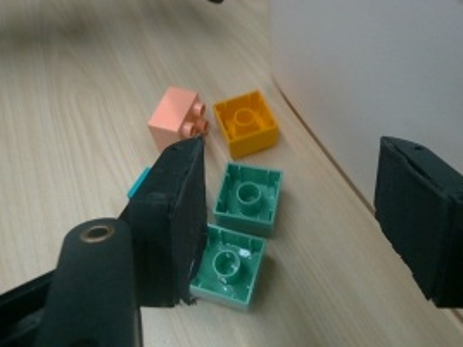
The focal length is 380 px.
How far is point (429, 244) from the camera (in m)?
0.07
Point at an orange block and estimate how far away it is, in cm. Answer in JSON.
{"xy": [177, 123], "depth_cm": 21.7}
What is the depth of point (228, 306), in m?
0.19
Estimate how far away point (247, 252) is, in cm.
19.3
